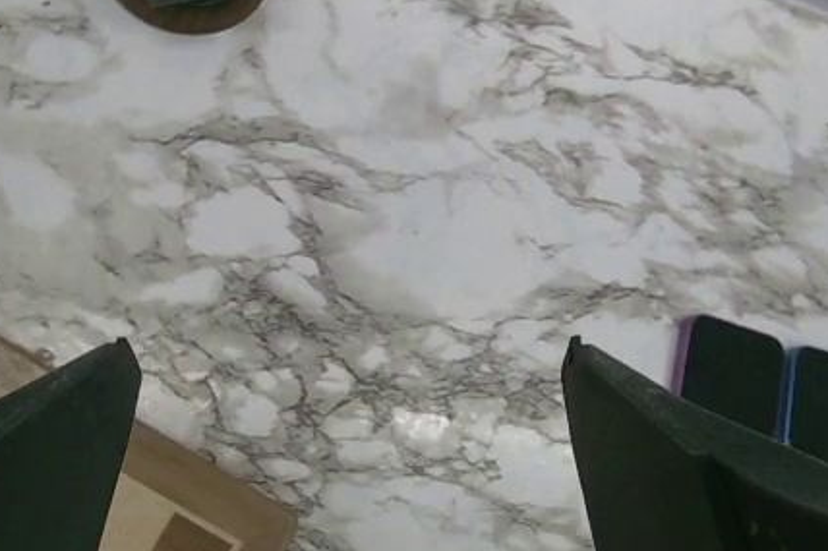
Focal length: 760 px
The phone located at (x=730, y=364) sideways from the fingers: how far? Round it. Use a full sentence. The TCP must translate sideways to align with the phone located at (x=730, y=364), by 22 cm right.
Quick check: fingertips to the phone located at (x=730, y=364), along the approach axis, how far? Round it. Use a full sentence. The forward offset of the phone located at (x=730, y=364) from the gripper's fingertips along the gripper's pointing direction is 16 cm.
